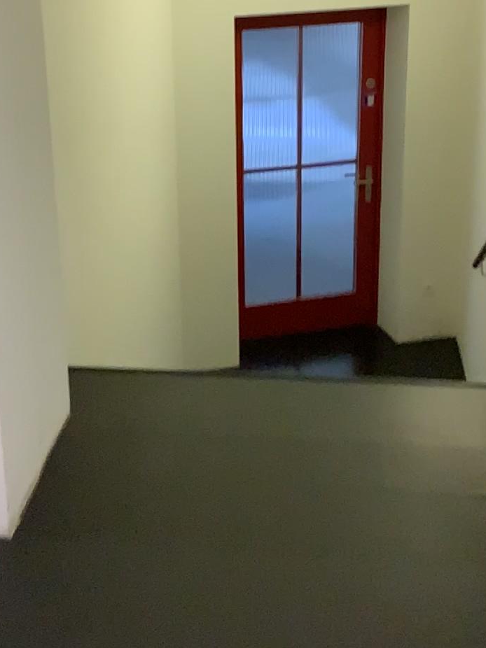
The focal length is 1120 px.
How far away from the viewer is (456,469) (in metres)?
2.89

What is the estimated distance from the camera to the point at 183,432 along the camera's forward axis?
3.08 metres

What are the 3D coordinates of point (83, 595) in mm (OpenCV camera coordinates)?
(-340, 575, 2453)

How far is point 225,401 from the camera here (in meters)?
3.27

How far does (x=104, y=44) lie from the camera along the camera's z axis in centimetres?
402

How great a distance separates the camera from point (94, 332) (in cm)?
420

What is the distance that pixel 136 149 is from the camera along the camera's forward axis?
4.14m

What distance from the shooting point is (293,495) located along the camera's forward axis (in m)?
2.79

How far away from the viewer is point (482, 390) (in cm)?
333

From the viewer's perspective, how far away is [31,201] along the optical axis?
2630 millimetres
